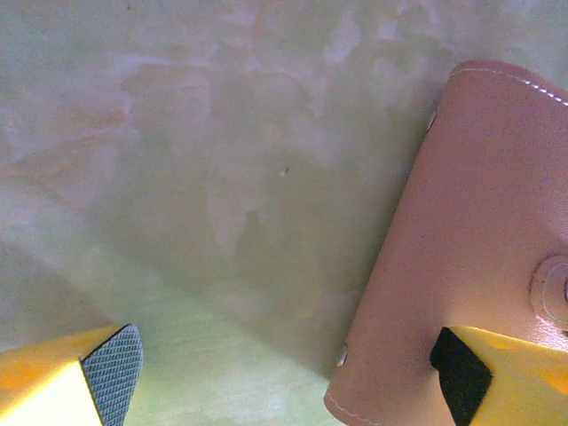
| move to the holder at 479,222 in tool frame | right: 5 centimetres, up: 2 centimetres and forward: 1 centimetre |
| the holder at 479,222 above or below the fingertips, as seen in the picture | above |
